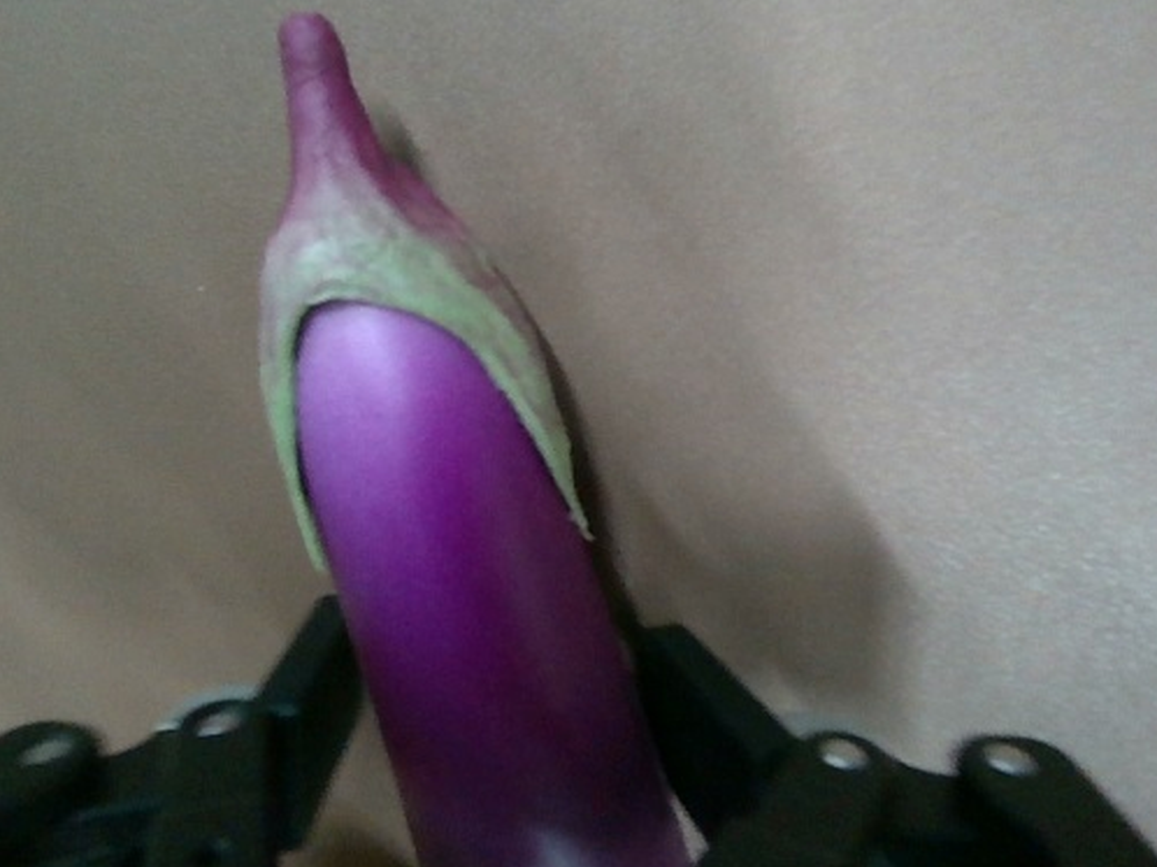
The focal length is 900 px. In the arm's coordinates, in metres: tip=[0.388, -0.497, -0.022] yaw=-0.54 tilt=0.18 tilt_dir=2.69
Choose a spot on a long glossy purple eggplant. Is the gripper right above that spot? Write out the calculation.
Long glossy purple eggplant: pixel (424, 452)
Spot straight below the gripper: (506, 680)
Gap right in the image ≈ 0.005 m (measured in the arm's xy plane; from this camera angle, the point appears left of the landing spot)
Gap up in the image ≈ 0.056 m
Image right, in the arm's axes = (cos(yaw), sin(yaw)) = (cos(-0.54), sin(-0.54)) = (0.858, -0.514)
Image up, in the arm's axes = (-sin(yaw), cos(yaw)) = (0.514, 0.858)
Move = gap right × image right + gap up × image up = 0.005 × (0.858, -0.514) + 0.056 × (0.514, 0.858) = (0.033, 0.045) m
New position = tip + move = (0.388, -0.497) + (0.033, 0.045) = (0.421, -0.452) m
Distance to move = √(0.033² + 0.045²) = 0.056 m
Lined up (within 0.02 m)? 0.056 ≥ 0.02, so no
